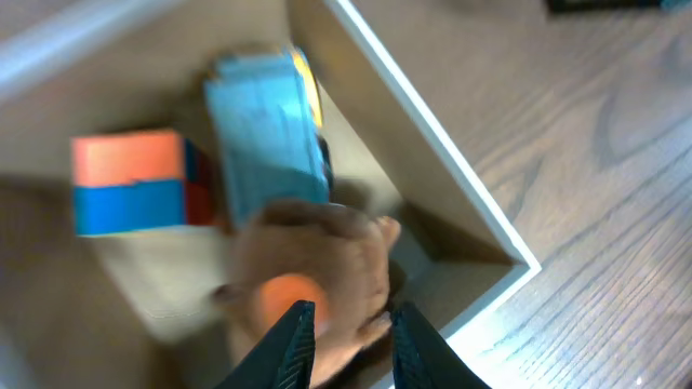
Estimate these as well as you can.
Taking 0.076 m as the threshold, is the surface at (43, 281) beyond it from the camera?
yes
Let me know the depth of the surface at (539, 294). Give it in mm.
248 mm
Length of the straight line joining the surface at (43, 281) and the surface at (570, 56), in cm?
36.8 cm
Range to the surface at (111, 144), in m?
0.175 m
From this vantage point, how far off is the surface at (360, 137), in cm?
24.1 cm
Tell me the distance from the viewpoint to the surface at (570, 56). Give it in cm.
27.2 cm
